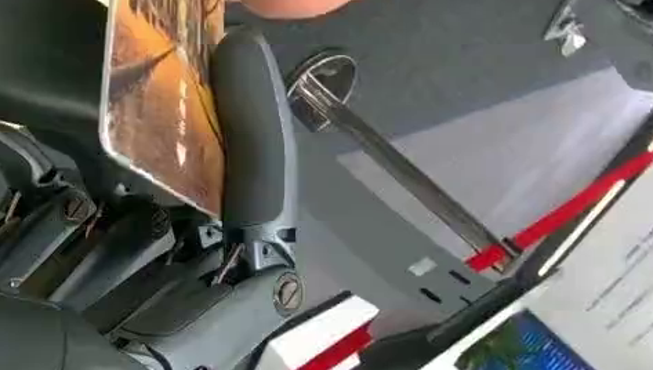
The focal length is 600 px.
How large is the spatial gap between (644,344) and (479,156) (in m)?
3.629

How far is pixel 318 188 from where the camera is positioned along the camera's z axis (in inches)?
56.19

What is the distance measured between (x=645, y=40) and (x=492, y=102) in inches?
29.44

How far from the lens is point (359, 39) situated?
2.094 metres

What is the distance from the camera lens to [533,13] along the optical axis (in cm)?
290.4

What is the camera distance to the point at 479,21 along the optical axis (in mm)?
2608

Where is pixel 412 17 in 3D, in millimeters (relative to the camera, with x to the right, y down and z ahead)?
(304, -612, 2226)

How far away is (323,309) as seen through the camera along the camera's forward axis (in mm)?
3671

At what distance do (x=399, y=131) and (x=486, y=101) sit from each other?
2.288ft

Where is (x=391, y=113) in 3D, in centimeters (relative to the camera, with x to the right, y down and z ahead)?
(26.9, -30.6, 262.4)

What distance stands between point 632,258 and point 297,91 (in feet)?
17.102

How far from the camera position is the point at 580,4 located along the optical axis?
9.806 ft

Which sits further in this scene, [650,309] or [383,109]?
[650,309]

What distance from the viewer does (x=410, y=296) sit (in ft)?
4.048

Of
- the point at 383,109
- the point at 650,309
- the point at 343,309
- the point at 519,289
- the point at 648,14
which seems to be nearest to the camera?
the point at 519,289

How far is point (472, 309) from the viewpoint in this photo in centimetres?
121.5

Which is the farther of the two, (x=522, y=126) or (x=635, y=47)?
(x=522, y=126)
